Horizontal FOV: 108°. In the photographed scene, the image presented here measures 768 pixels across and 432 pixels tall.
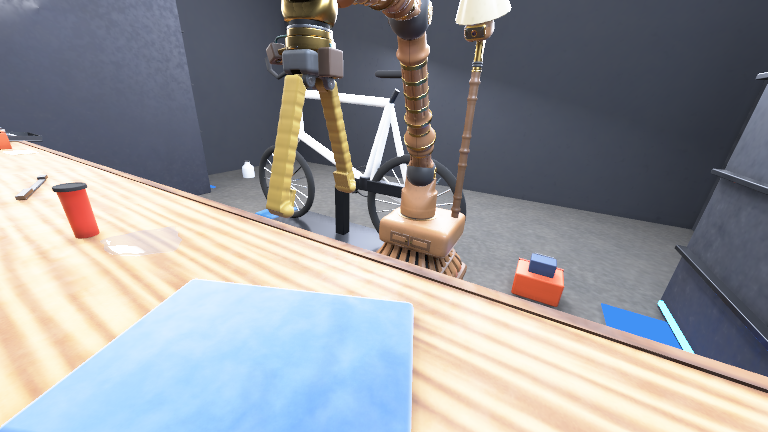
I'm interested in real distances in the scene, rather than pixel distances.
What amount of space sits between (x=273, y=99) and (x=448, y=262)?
17.578 ft

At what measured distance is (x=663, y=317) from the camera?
73.93 inches

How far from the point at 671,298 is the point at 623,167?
2376mm

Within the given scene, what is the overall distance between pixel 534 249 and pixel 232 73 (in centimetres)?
522.6

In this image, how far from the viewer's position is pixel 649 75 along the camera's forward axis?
3.211 metres

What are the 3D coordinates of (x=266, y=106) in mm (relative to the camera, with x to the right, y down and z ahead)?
(-2259, -2105, 5423)

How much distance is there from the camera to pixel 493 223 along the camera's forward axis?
10.876ft

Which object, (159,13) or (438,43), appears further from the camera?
(438,43)

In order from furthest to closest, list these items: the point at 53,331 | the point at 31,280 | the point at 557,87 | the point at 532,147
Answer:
the point at 532,147, the point at 557,87, the point at 31,280, the point at 53,331

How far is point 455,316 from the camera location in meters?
0.497

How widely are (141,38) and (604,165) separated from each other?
5537mm

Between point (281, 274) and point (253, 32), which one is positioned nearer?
point (281, 274)

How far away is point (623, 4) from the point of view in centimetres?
314.4

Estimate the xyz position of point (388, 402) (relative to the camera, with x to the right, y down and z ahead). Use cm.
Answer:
(0.5, 21.5, 32.5)

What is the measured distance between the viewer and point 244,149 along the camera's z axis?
5217mm

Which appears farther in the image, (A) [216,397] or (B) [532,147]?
(B) [532,147]

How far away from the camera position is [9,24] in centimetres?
221.0

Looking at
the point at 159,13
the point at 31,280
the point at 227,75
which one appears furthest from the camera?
the point at 227,75

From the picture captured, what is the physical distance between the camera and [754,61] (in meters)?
2.824

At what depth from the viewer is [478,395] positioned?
1.186 feet

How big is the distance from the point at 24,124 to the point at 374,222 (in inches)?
120.60

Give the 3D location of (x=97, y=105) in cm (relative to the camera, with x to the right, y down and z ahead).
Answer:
(-277.7, -107.1, 273.4)

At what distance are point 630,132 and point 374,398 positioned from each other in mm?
4500
